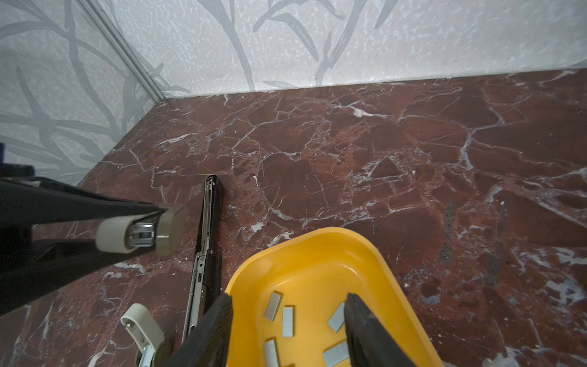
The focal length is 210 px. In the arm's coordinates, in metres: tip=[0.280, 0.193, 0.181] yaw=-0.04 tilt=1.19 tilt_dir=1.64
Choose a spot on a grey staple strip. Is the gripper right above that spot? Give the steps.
Grey staple strip: at (337, 319)
Going straight down, the gripper lands at: (327, 341)
Offset right in the image ≈ 0.014 m
Offset up in the image ≈ 0.018 m
Image right, in the arm's axes = (cos(yaw), sin(yaw)) = (cos(-0.04), sin(-0.04)) = (0.999, -0.040)
Image up, in the arm's axes = (-sin(yaw), cos(yaw)) = (0.040, 0.999)
Move = offset right × image right + offset up × image up = 0.014 × (0.999, -0.040) + 0.018 × (0.040, 0.999) = (0.015, 0.017) m
Target = tip + move = (0.280, 0.193) + (0.015, 0.017) = (0.295, 0.210) m
Length of the move = √(0.015² + 0.017²) = 0.023 m
Lined up (within 0.02 m)? 0.023 ≥ 0.02, so no
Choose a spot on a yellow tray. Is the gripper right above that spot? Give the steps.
Yellow tray: at (329, 263)
Going straight down, the gripper lands at: (327, 341)
Offset right in the image ≈ 0.014 m
Offset up in the image ≈ 0.074 m
Image right, in the arm's axes = (cos(yaw), sin(yaw)) = (cos(-0.04), sin(-0.04)) = (0.999, -0.040)
Image up, in the arm's axes = (-sin(yaw), cos(yaw)) = (0.040, 0.999)
Move = offset right × image right + offset up × image up = 0.014 × (0.999, -0.040) + 0.074 × (0.040, 0.999) = (0.017, 0.073) m
Target = tip + move = (0.280, 0.193) + (0.017, 0.073) = (0.297, 0.266) m
Length of the move = √(0.017² + 0.073²) = 0.075 m
Lined up (within 0.02 m)? 0.075 ≥ 0.02, so no
